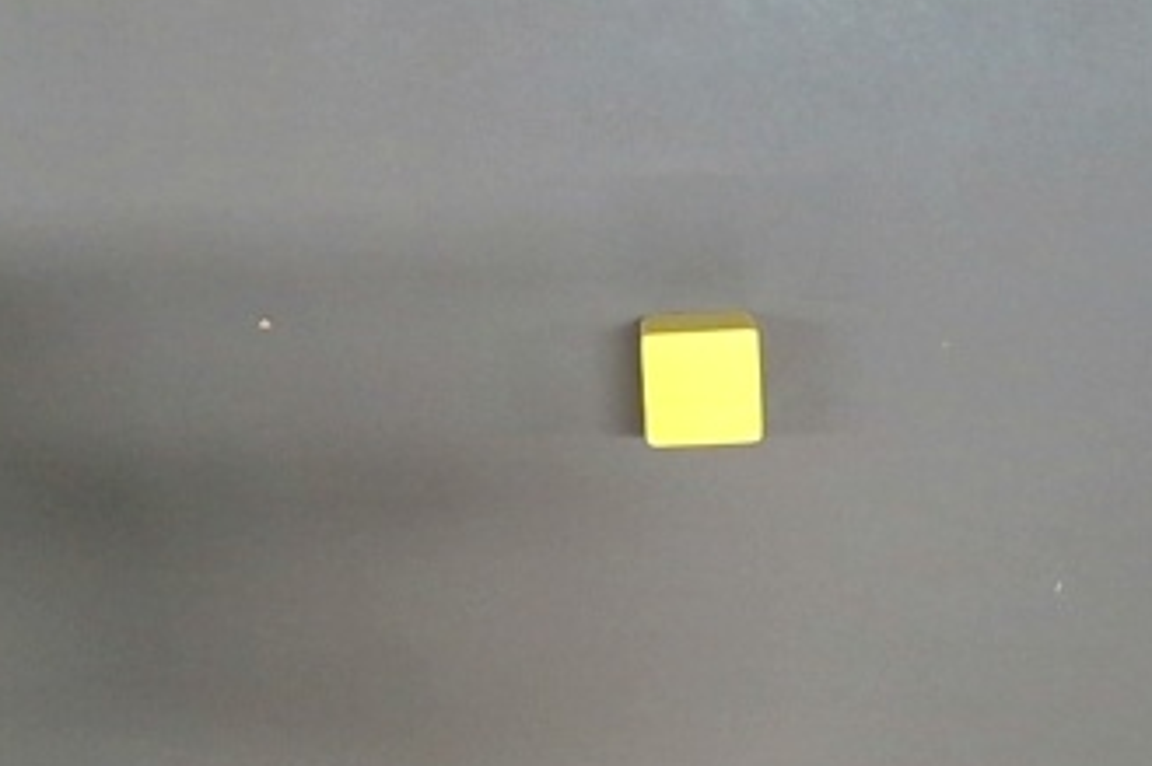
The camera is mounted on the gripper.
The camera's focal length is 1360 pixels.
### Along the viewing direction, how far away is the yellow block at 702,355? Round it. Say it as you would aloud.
Fifty-eight centimetres.

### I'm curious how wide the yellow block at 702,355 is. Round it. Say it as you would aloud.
Five centimetres.

